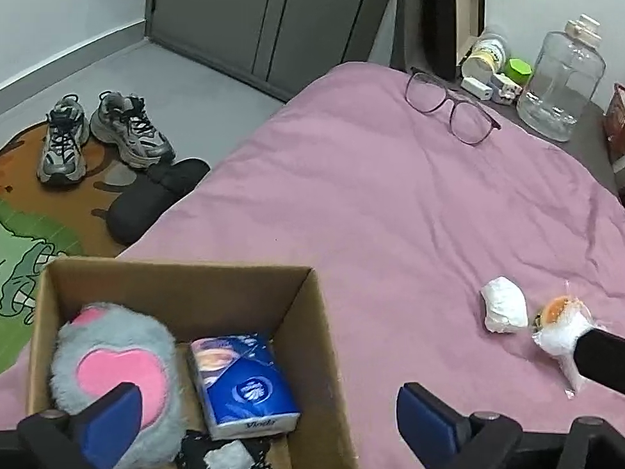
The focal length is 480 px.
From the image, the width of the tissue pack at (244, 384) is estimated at 0.055 meters.
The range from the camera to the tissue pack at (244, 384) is 0.285 meters.
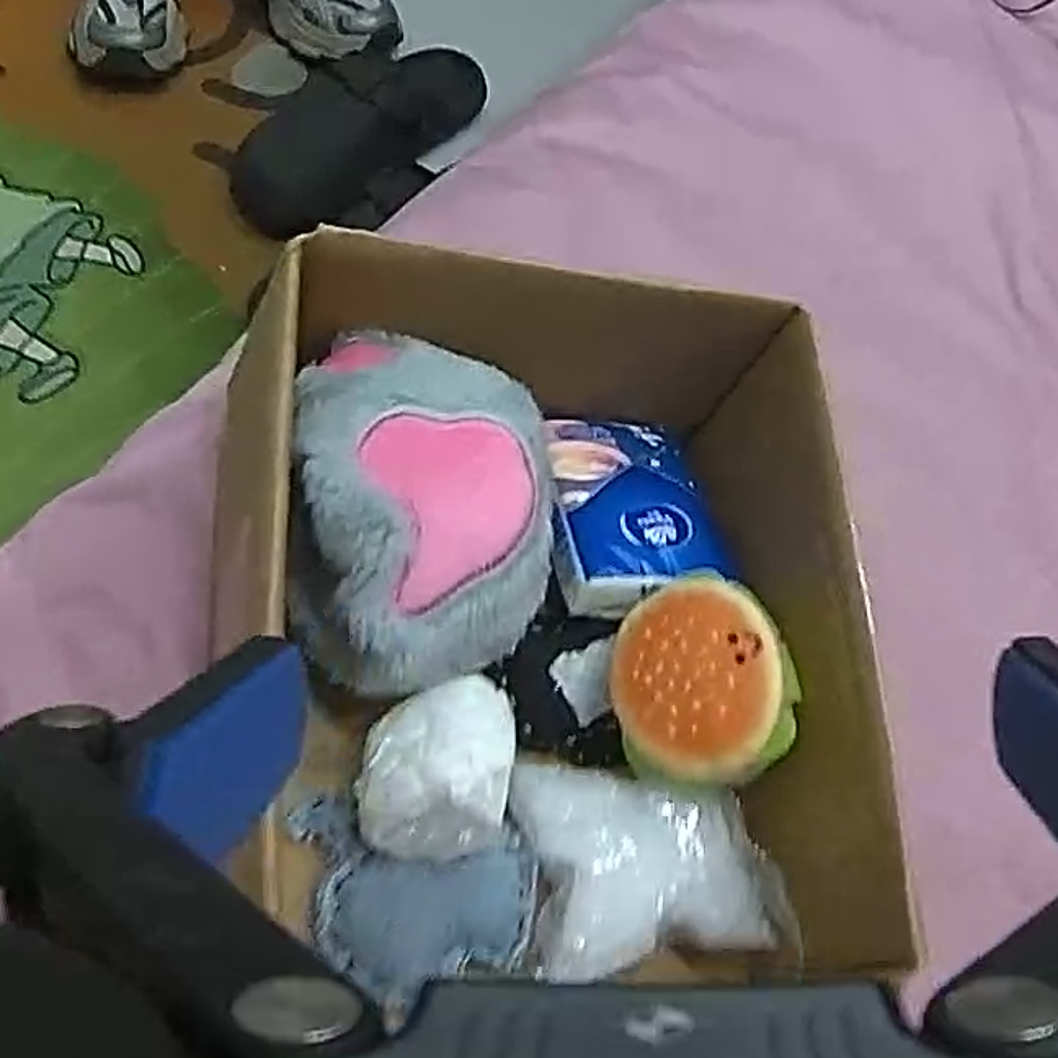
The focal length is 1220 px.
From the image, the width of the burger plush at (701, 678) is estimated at 0.052 meters.
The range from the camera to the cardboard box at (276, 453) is 0.283 meters.
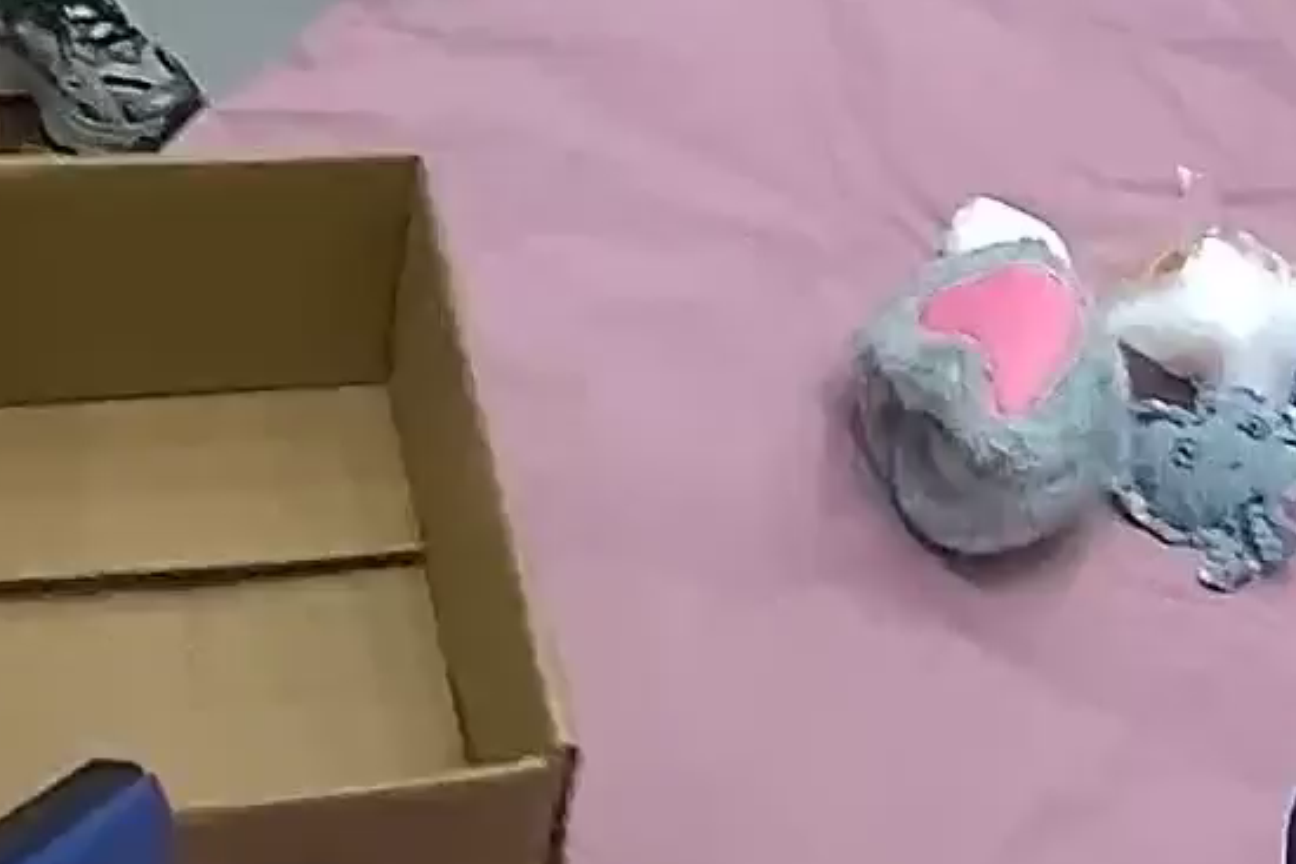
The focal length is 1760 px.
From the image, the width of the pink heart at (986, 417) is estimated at 0.088 meters.
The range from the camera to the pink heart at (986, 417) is 0.493 meters.
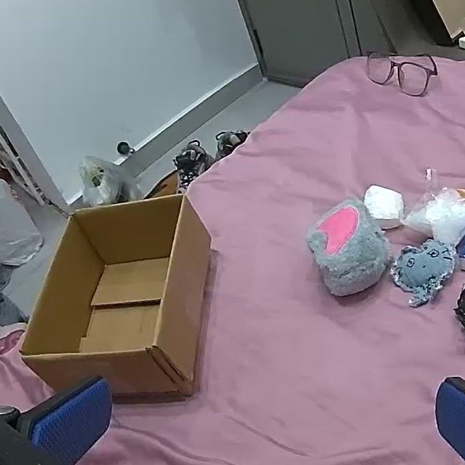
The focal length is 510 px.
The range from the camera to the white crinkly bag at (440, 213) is 0.496 meters.
